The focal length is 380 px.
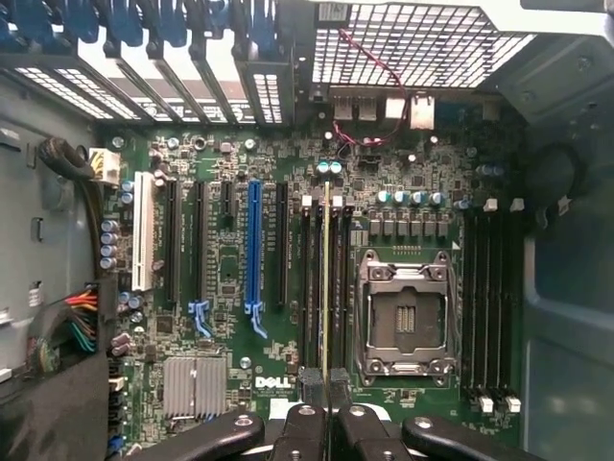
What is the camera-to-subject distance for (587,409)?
0.227m

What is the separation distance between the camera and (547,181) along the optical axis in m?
0.265

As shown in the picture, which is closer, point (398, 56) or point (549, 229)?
point (398, 56)

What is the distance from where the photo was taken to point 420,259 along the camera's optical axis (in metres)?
0.291

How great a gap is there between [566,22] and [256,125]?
0.194 meters

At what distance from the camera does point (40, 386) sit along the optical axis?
194 mm

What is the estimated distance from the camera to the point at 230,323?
11.30 inches

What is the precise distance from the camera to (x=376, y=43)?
0.652 feet

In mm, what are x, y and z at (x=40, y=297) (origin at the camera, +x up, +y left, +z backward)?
(-38, 163, -230)

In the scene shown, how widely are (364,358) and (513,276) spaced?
13.3cm

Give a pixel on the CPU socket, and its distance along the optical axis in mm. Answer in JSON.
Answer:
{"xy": [403, 318], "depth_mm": 288}

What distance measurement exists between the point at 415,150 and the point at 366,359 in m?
0.164

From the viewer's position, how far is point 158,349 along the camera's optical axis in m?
0.285

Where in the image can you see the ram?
[326,279]

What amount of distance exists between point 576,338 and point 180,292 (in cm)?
27.2

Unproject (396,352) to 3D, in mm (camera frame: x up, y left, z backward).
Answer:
(-89, -68, -285)

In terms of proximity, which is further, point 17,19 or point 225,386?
point 225,386

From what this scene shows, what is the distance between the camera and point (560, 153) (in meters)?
0.250

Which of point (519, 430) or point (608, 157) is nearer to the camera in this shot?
point (608, 157)
